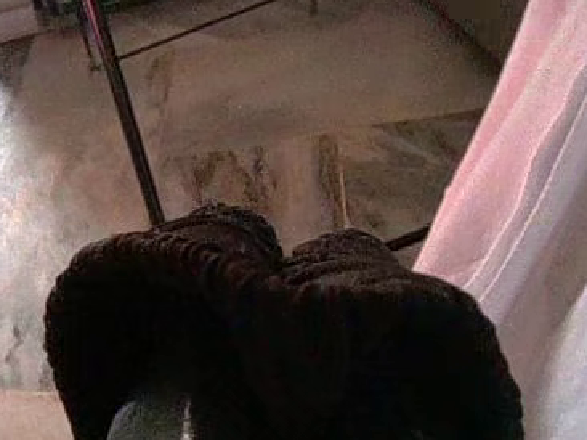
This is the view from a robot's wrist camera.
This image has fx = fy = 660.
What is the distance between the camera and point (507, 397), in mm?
70 millimetres.
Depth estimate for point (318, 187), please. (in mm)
967 millimetres.
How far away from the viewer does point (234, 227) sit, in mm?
67 millimetres.
